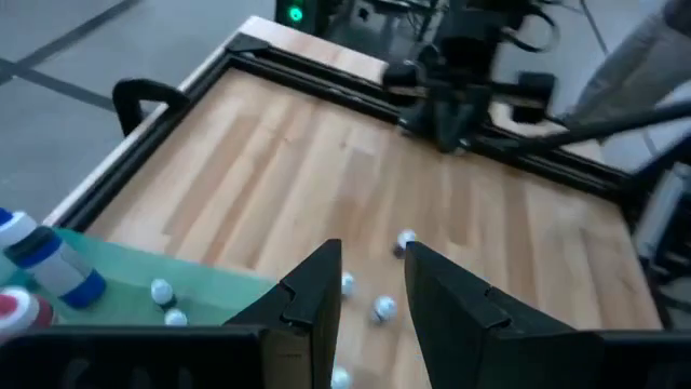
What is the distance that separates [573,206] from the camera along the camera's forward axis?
0.594 m

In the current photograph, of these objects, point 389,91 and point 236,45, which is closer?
point 389,91

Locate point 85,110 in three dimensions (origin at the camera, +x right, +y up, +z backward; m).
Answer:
(-1.095, 0.366, -1.444)

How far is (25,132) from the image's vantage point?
1.319m

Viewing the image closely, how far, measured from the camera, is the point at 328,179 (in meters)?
0.496

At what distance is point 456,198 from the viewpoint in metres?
0.540

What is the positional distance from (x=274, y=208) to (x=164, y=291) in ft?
0.541

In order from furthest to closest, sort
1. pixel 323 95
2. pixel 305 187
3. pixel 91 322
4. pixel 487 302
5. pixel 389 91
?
pixel 323 95 → pixel 305 187 → pixel 389 91 → pixel 91 322 → pixel 487 302

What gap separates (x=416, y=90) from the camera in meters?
0.420

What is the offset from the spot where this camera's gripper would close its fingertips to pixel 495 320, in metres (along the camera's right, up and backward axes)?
(0.016, -0.002, 0.049)

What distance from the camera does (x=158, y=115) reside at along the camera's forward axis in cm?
49.1

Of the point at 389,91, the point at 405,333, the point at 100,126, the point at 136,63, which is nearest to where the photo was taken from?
the point at 405,333

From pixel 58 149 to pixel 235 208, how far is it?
130.9cm

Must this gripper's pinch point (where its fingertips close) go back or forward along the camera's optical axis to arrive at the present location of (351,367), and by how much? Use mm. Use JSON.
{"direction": "forward", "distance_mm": 246}

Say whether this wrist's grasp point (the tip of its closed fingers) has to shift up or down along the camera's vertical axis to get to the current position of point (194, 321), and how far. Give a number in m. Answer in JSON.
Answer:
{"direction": "down", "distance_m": 0.103}

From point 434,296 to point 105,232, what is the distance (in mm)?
411

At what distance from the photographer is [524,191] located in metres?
0.586

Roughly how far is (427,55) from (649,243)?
48.0 cm

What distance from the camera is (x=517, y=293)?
1.502 feet

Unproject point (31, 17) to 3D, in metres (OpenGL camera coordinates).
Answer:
(-1.543, 0.881, -1.694)

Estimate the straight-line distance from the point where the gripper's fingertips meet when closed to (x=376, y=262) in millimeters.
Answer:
333

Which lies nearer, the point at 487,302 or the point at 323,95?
the point at 487,302

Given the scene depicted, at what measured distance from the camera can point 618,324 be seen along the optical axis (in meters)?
0.465

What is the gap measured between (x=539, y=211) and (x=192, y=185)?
0.524 meters

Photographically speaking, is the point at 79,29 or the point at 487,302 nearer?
the point at 487,302

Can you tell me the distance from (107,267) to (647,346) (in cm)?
42.4

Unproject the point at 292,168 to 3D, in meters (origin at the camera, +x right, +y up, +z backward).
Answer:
(-0.079, 0.043, -0.494)
